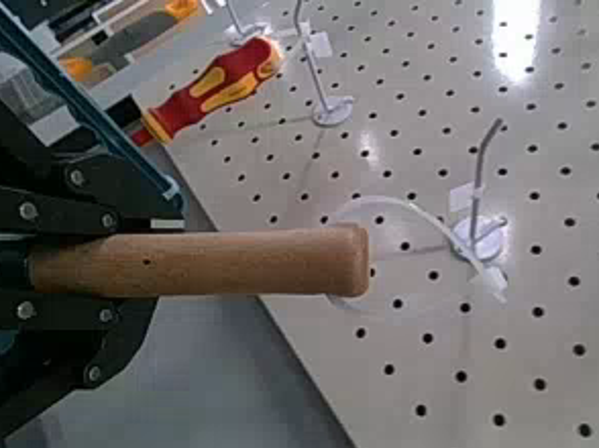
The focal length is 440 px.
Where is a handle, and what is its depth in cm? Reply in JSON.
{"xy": [245, 66], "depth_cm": 28.5}
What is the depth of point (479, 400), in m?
0.236
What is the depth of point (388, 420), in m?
0.241
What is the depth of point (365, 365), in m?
0.259
